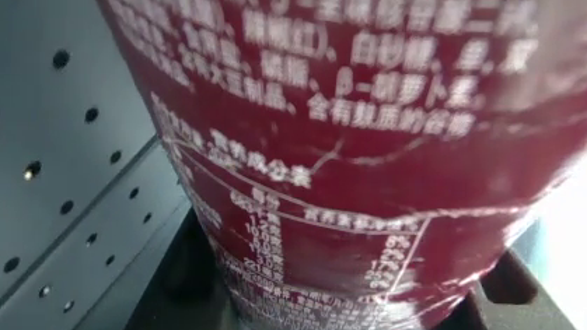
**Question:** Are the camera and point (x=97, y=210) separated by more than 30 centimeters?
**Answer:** nope

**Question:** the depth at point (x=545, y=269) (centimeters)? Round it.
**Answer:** 22

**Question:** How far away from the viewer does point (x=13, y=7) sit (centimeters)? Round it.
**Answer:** 11

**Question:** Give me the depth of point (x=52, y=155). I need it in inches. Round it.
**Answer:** 6

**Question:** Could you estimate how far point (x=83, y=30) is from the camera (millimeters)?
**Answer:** 129

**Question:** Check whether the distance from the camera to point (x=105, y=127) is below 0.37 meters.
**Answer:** yep

